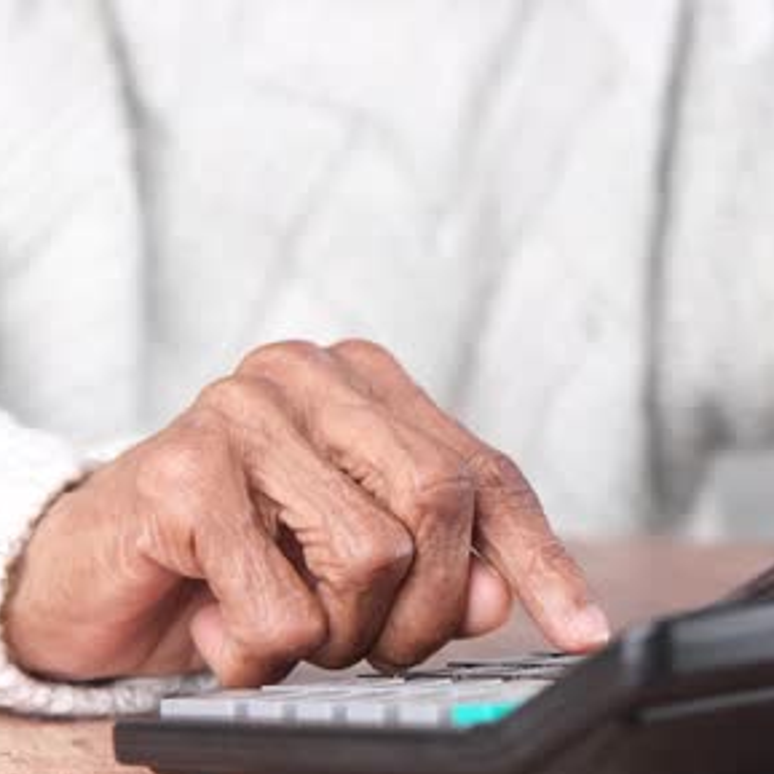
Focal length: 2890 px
At what distance from the camera does the black calculator body located at (670, 719) appear in centimetres? A rough figure will do. Answer: 44 cm
Range to the calculator keypad located at (387, 697) in centimetres? A rough figure will do. Answer: 48 cm
Straight-line distance, the black calculator body located at (670, 719) to the calculator keypad located at (387, 697) in centimetres? A rough figure will do. Answer: 6 cm
What's the camera depth reading for pixel (84, 561) in centimetres? A rough figure will do. Answer: 58 cm
Please tell me the depth of pixel (263, 470) as seen from the camera. (in centimetres) A rough figure will do. Answer: 56 cm
